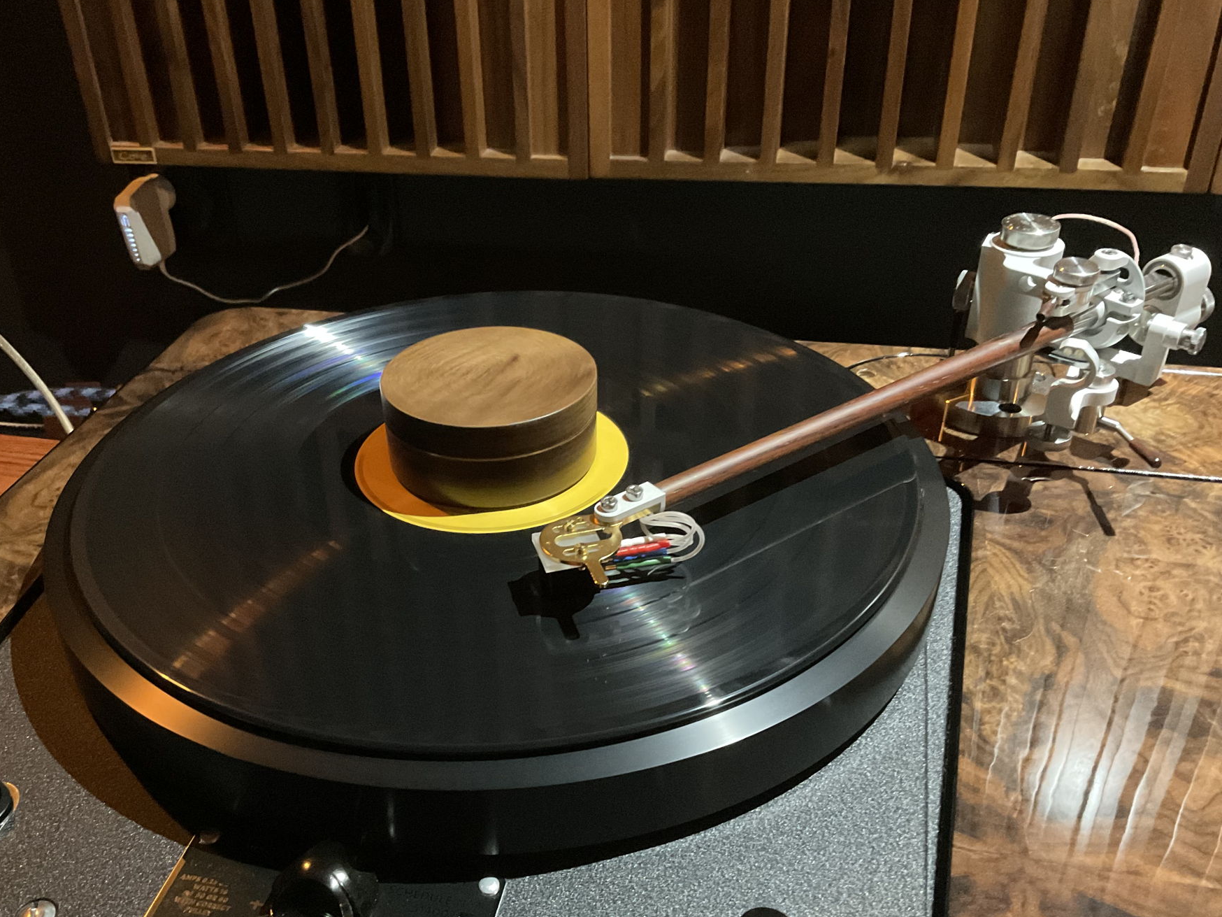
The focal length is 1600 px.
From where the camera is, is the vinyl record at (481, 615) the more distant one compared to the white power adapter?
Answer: No
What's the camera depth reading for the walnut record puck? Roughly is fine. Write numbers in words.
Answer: Twenty-three inches
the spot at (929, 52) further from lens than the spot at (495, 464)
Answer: Yes
